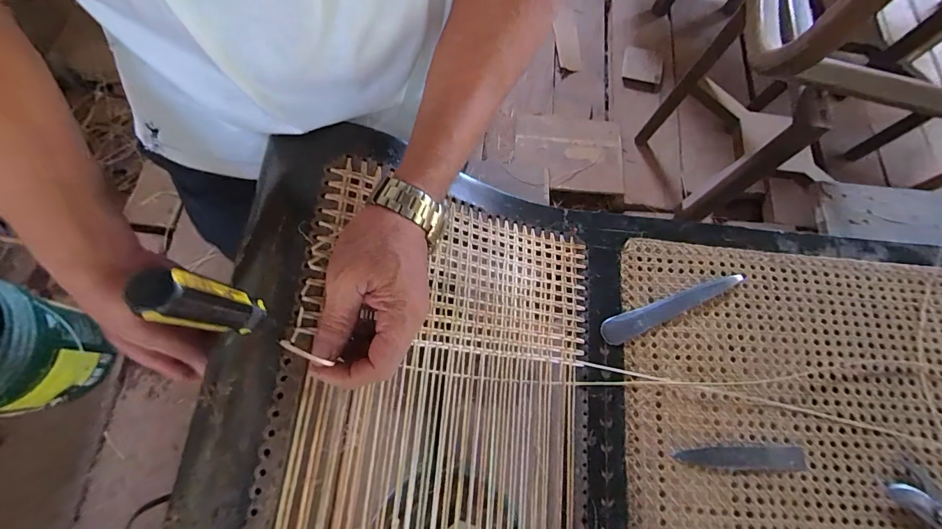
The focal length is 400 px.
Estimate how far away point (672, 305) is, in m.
0.47
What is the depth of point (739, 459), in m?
0.42
